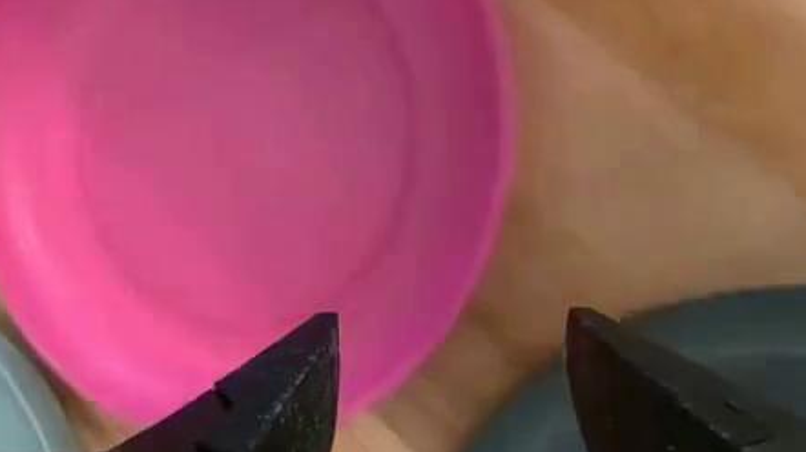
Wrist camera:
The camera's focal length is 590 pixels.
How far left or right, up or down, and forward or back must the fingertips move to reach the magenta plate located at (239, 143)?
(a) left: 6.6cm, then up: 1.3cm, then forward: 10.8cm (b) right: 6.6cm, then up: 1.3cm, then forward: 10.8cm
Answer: (a)
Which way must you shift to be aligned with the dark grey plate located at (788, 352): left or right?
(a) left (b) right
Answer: (b)
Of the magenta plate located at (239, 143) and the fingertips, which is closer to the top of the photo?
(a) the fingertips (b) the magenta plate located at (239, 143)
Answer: (b)
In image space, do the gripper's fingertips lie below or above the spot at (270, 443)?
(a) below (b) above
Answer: (b)
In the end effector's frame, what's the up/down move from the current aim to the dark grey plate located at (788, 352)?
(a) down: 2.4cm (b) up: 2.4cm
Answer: (a)
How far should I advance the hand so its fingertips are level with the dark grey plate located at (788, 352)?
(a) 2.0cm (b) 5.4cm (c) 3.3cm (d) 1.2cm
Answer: (c)
